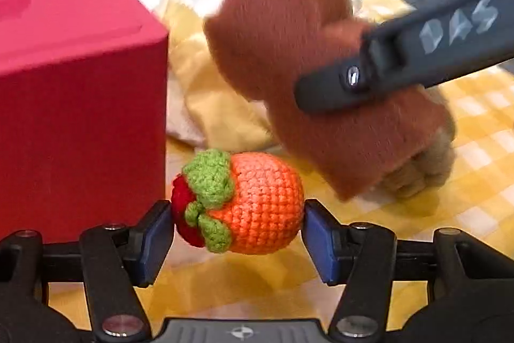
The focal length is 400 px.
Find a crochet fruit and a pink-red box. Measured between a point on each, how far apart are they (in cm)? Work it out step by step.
Crochet fruit: pixel (240, 202), depth ≈ 12.8 cm
Pink-red box: pixel (18, 96), depth ≈ 12.0 cm
Gap in the image plane ≈ 8.2 cm
Depth gap = 12.8 − 12.0 = 0.8 cm
Distance = √(gap in the image plane² + depth gap²) = √(8.2² + 0.8²) = 8.2 cm
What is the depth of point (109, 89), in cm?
14.0
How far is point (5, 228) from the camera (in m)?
0.148
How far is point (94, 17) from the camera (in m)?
0.150
